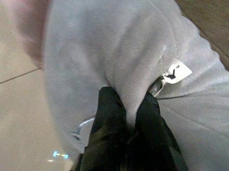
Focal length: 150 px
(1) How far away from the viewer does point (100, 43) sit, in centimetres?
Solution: 9.4 centimetres.
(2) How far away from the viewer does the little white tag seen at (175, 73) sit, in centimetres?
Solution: 9.4 centimetres.
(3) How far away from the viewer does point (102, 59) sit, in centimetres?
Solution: 9.5 centimetres.
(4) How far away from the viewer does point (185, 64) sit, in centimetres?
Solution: 9.6 centimetres.
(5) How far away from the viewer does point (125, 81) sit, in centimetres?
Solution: 7.5 centimetres.
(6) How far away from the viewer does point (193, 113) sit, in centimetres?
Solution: 9.5 centimetres.
